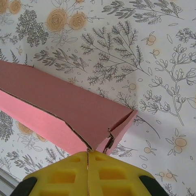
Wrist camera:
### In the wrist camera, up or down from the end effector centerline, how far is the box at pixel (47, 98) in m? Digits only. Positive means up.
0.008

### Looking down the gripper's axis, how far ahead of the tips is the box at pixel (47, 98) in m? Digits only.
0.067

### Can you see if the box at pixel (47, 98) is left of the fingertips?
yes

